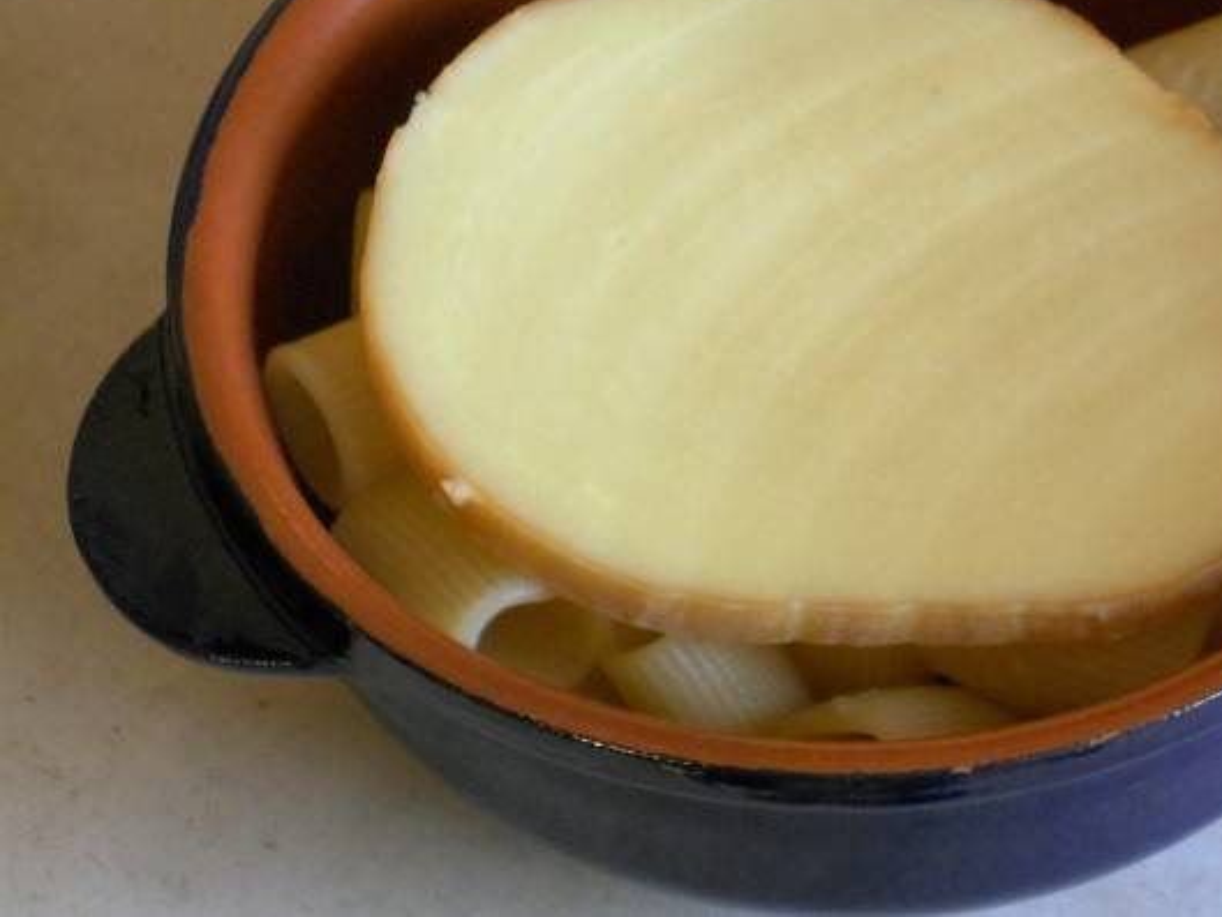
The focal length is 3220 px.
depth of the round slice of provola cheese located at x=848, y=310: 387 mm
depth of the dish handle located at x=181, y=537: 364 mm
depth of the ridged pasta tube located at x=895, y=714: 364 mm
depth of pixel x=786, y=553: 363 mm
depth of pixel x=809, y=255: 393 mm
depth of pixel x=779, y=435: 374 mm
